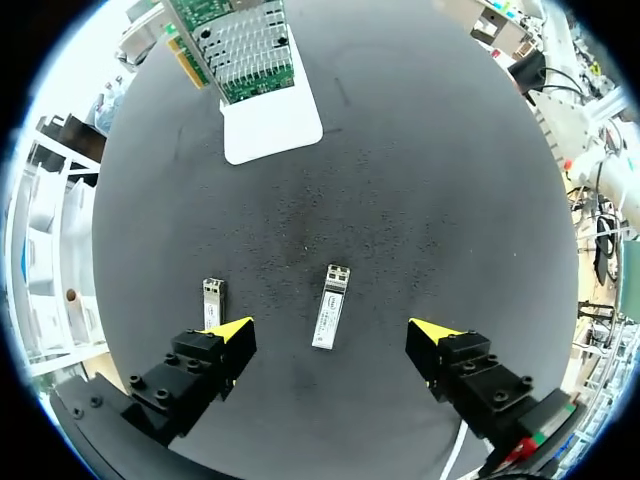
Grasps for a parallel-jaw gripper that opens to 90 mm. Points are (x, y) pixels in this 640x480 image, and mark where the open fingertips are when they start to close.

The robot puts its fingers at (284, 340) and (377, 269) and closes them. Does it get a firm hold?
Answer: No

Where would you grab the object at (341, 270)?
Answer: [[304, 301], [356, 312]]

